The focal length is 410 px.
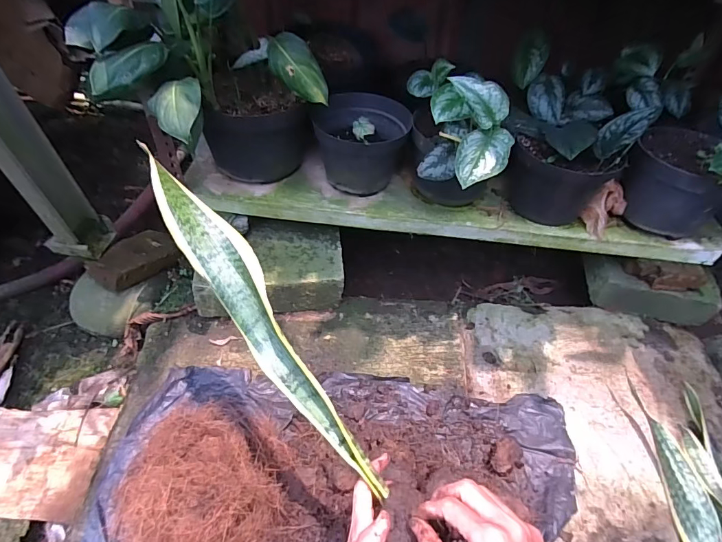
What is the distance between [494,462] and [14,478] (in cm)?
67.3

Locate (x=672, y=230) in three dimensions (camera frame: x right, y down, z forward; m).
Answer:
(0.541, -0.071, 0.721)

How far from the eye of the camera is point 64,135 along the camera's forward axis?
3.665 feet

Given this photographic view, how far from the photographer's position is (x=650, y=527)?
0.569 meters

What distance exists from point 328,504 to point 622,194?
2.313ft

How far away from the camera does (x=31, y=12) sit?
73.9 centimetres

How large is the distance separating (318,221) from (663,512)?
2.235 feet

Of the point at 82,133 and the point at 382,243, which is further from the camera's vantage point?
the point at 82,133

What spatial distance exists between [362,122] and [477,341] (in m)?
0.432

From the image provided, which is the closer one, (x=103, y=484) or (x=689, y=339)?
(x=103, y=484)

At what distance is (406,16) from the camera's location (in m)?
0.787

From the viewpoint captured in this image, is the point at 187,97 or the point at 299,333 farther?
the point at 299,333

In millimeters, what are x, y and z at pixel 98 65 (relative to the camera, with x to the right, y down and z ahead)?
(-290, -226, 458)

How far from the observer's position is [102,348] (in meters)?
0.800

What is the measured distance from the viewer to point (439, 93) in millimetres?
592

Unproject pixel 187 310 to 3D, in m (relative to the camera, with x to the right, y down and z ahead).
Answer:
(-0.319, 0.073, 0.762)

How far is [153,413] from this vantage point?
62.9 centimetres

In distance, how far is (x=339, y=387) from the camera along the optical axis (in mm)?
670

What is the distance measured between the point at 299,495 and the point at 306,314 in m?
0.311

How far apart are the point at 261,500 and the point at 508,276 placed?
0.757 meters

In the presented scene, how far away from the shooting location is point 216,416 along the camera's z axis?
23.10 inches

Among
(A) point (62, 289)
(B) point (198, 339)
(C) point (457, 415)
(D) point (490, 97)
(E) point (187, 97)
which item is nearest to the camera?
(E) point (187, 97)

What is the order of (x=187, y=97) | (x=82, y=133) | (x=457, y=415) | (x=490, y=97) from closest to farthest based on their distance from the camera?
(x=187, y=97) < (x=490, y=97) < (x=457, y=415) < (x=82, y=133)
